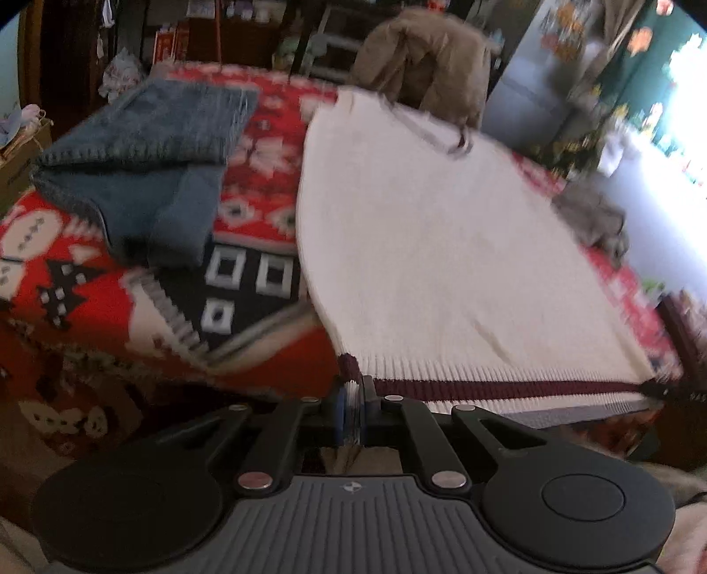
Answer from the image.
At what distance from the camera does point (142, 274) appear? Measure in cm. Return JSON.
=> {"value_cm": 17.6}
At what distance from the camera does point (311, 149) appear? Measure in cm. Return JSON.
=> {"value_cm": 31.2}
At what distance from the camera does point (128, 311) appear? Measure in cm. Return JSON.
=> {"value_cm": 16.0}
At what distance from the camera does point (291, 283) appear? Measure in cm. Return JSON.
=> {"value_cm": 21.4}
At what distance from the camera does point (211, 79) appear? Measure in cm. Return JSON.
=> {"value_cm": 40.4}
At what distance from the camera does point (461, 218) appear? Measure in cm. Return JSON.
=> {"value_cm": 33.4}
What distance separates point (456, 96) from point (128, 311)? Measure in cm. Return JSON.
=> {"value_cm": 118.0}
